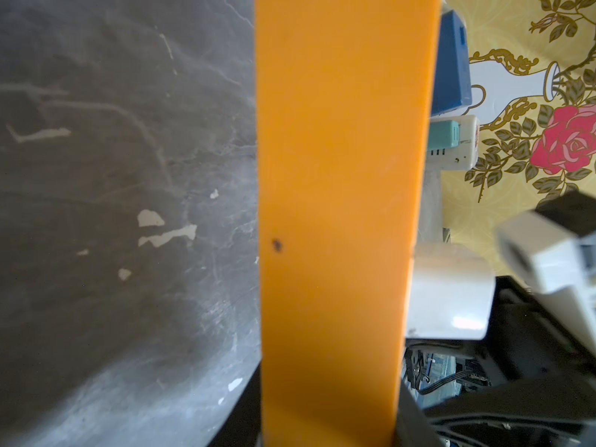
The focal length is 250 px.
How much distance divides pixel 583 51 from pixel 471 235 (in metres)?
0.40

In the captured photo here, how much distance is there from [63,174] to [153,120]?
3.6 cm

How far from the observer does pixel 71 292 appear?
0.304 feet

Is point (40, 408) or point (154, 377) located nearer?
point (40, 408)

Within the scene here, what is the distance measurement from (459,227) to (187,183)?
715mm

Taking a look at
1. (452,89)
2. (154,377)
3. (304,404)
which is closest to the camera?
(304,404)

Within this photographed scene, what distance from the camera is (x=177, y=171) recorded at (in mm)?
116

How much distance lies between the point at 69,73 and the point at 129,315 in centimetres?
8.2

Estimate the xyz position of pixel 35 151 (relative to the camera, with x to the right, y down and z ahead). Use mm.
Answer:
(-80, -21, 85)

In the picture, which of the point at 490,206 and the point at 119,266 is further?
the point at 490,206

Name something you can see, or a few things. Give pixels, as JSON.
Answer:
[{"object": "strip", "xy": [341, 194]}, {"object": "plug", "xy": [449, 289]}]

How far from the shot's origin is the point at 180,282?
12.0cm

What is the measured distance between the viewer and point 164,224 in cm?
11.3

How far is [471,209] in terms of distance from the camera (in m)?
0.61

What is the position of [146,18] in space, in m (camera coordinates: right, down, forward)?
(-0.060, -0.077, 0.104)

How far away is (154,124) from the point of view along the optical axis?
10.8cm

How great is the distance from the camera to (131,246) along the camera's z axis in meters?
0.10

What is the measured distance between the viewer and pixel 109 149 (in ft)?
0.32
